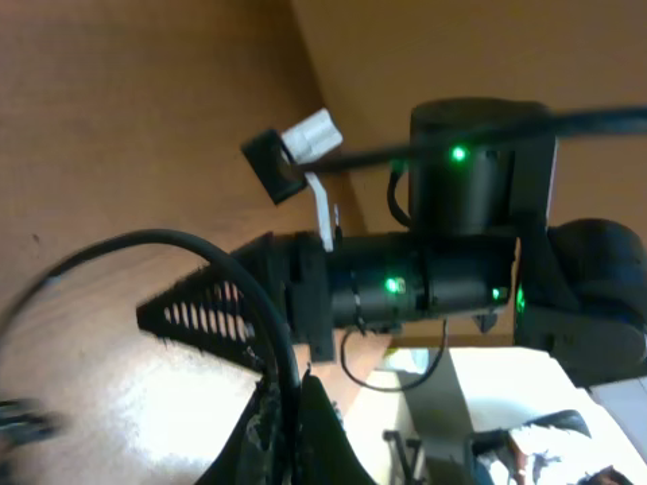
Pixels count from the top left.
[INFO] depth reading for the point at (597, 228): 25 cm
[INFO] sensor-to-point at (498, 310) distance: 26 cm
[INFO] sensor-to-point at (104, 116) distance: 45 cm
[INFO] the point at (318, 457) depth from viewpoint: 6 cm
